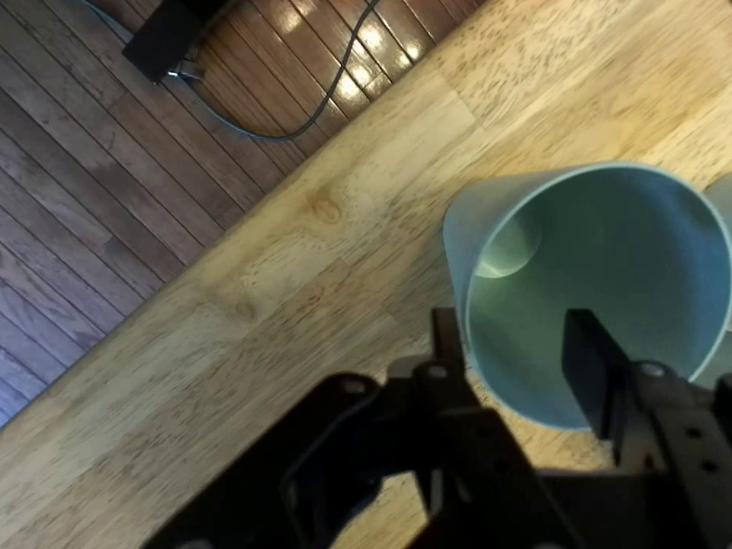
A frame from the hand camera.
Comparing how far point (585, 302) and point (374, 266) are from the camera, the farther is point (374, 266).
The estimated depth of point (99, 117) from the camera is 1161 mm.
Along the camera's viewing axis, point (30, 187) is 1195 mm out.
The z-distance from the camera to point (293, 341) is 305 mm.
